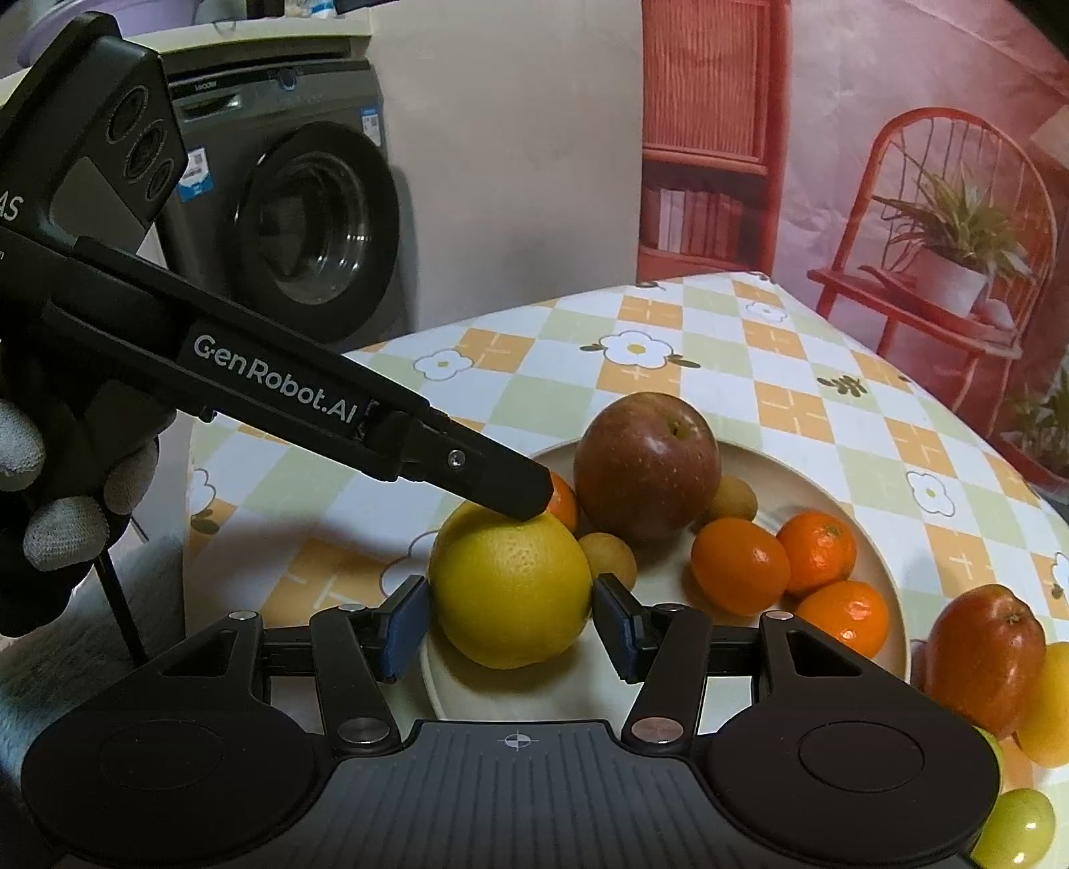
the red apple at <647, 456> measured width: 0.065 m.
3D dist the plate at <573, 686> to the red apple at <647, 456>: 0.090 m.
